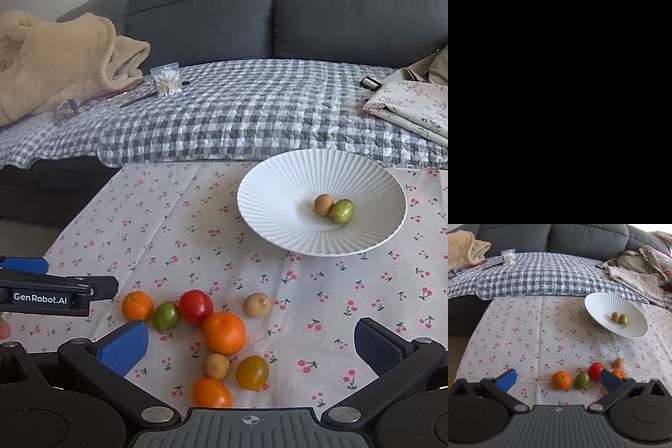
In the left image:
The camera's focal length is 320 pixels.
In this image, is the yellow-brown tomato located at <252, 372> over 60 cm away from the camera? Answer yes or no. No.
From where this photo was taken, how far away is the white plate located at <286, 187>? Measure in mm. 444 mm.
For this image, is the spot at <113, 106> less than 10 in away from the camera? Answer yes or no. No.
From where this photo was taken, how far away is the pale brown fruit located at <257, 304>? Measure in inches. 12.3 in.
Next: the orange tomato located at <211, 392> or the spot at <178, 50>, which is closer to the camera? The orange tomato located at <211, 392>.
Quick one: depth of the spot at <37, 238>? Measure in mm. 1146 mm.
